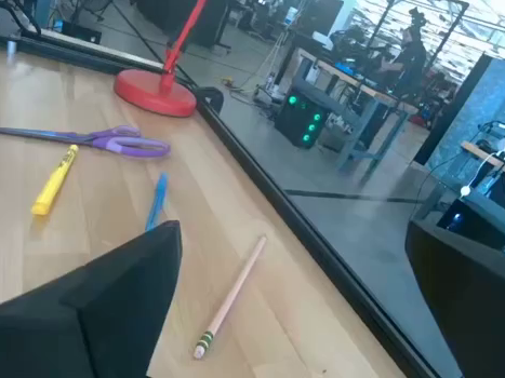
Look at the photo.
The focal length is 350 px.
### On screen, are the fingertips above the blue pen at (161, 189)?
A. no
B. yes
A. no

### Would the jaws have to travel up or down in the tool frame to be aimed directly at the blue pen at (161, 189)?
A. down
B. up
A. down

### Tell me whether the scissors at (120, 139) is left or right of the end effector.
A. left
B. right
A. left

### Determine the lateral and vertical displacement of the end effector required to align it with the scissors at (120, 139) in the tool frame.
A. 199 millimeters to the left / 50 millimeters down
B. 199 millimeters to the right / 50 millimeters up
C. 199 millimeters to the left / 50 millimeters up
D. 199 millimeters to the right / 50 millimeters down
A. 199 millimeters to the left / 50 millimeters down

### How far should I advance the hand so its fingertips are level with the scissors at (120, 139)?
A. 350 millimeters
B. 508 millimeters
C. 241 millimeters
A. 350 millimeters

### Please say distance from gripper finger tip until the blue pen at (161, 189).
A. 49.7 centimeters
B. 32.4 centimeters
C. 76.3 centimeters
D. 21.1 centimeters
B. 32.4 centimeters

